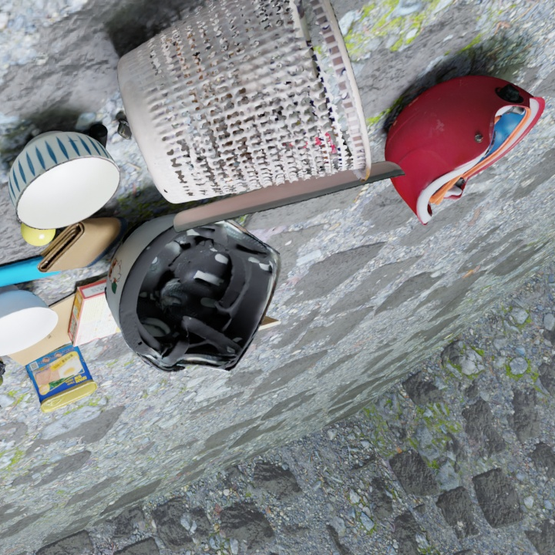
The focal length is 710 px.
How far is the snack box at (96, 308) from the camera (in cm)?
110.5
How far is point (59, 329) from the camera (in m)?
1.123
